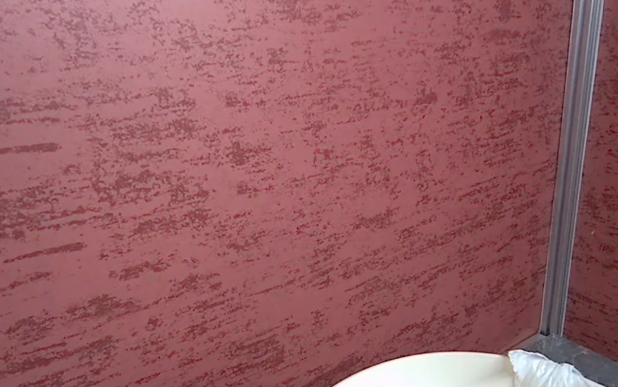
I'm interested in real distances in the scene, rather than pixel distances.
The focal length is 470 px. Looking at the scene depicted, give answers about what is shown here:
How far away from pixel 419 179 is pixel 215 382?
1.238 ft

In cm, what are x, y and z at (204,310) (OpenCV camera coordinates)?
(-11.8, 12.7, 53.2)

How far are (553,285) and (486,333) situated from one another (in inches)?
7.51

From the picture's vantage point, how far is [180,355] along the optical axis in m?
0.53

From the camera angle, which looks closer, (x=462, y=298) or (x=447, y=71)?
(x=447, y=71)

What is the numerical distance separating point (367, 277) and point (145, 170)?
329mm

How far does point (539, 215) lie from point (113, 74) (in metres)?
0.75

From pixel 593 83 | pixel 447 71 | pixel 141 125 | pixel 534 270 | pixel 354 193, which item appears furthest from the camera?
pixel 534 270

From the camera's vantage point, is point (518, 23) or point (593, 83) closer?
point (518, 23)

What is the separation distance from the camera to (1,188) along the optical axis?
0.42m

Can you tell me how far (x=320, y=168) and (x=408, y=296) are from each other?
256 mm

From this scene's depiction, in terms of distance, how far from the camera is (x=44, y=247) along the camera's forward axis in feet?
1.45

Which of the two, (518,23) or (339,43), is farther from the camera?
(518,23)

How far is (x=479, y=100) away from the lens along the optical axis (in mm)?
722

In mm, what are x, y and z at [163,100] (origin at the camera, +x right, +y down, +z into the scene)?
(-138, -79, 476)

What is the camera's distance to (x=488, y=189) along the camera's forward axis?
76.9 cm

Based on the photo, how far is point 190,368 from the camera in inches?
21.09

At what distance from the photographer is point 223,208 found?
52.5 cm

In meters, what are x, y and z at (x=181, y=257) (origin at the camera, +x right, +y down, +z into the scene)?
(-0.135, 0.067, 0.509)

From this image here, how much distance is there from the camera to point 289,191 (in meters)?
0.56

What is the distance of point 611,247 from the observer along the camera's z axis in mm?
832

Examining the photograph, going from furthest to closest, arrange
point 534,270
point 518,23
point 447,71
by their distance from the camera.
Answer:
1. point 534,270
2. point 518,23
3. point 447,71

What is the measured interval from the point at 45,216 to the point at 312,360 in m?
0.36
